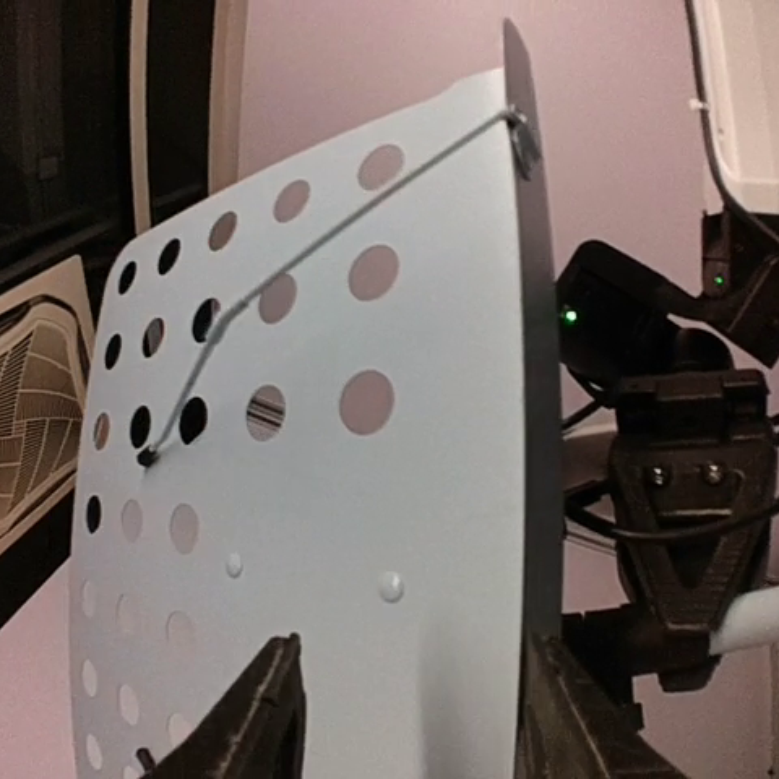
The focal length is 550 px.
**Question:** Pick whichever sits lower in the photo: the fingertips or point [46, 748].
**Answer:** Point [46, 748]

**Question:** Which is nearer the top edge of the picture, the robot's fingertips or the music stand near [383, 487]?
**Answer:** The music stand near [383, 487]

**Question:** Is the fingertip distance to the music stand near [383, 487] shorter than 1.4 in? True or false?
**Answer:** False

